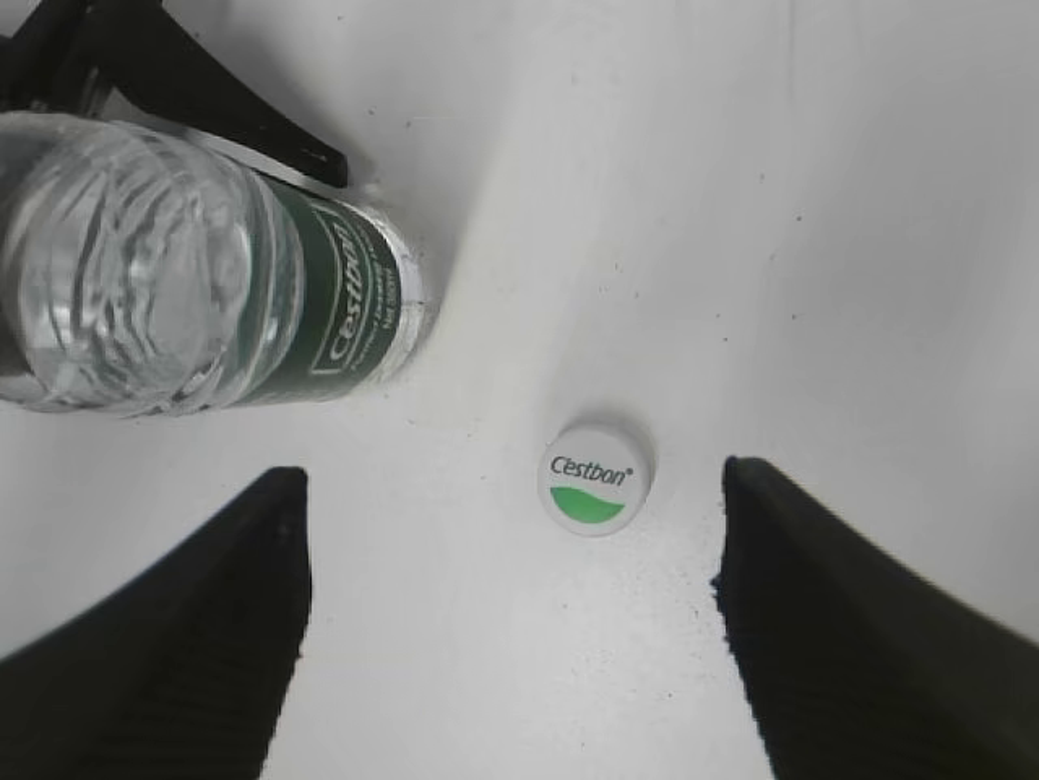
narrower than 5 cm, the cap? Yep
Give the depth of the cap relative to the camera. Approximately 22.7 cm
